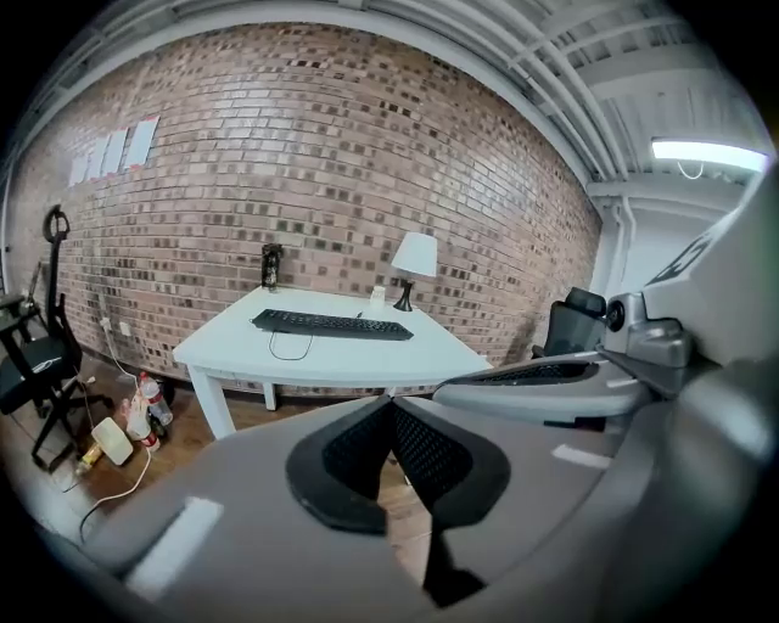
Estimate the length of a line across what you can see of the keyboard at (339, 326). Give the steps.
Real size ≈ 44.7 cm
Opposite edges: (253, 318), (411, 334)
Size in the image = √((411 − 253)² + (334 − 318)²) = 159 px
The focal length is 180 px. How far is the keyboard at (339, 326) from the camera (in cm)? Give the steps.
Distance from the camera = focal length × real size ÷ size in the image = 180 × 44.7 ÷ 159 = 50.6 cm
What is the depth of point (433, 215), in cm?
91.0
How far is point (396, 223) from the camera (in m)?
0.869
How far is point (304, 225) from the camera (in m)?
0.754
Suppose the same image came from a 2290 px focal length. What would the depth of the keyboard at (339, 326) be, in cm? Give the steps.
Distance from the camera = focal length × real size ÷ size in the image = 2290 × 44.7 ÷ 159 = 643.8 cm
